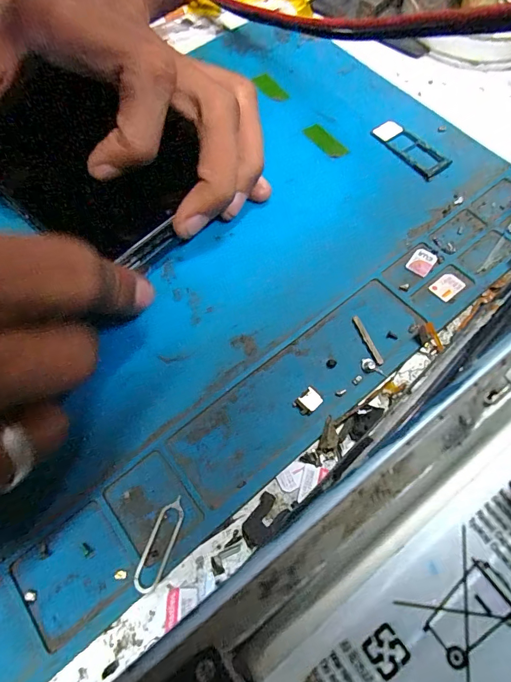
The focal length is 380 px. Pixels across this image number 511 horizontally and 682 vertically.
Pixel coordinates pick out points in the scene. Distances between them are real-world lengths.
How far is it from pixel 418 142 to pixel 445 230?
52mm

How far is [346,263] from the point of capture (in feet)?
0.522

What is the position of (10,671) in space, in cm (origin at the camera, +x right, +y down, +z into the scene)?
(-6.6, 8.9, 10.2)

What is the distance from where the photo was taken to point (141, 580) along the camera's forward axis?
109 mm

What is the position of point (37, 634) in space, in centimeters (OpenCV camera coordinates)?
(-6.0, 8.1, 10.6)

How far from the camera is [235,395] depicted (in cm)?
13.3

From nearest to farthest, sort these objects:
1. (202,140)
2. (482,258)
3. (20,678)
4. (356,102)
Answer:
1. (20,678)
2. (202,140)
3. (482,258)
4. (356,102)

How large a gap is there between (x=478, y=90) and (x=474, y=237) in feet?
0.349

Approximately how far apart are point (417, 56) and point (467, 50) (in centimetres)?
2.4

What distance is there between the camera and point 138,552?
0.370 ft

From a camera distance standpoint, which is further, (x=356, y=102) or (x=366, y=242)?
(x=356, y=102)

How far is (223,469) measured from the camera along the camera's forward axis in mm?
123

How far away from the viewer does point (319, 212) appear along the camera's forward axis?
0.169m

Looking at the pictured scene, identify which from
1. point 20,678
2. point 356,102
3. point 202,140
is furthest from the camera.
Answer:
point 356,102

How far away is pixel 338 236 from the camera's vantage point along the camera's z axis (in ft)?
0.541

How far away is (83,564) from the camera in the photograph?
0.112m

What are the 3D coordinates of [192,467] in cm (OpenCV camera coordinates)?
(-2.0, 4.1, 12.4)

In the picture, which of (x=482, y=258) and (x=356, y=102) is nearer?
(x=482, y=258)

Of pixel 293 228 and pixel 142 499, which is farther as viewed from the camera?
pixel 293 228

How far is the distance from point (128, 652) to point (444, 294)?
0.512ft

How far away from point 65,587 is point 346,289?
136mm

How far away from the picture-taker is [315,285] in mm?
154

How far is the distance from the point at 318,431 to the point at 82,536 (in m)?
0.079
